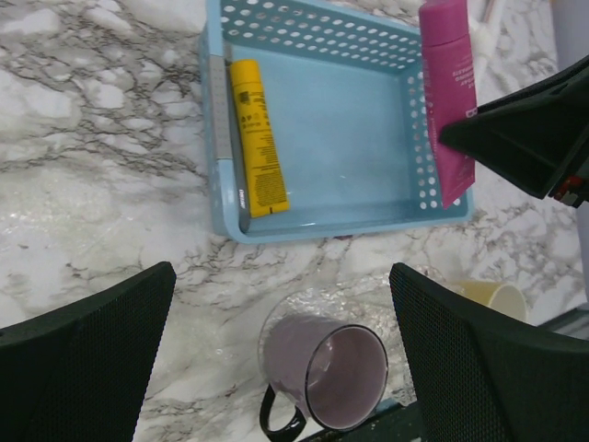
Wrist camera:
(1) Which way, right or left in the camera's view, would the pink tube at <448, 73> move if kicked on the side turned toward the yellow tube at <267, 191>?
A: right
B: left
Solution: A
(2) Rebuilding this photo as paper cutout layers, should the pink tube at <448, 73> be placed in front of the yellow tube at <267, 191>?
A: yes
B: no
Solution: A
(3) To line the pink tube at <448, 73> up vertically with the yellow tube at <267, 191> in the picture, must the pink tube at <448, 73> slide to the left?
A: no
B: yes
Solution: B
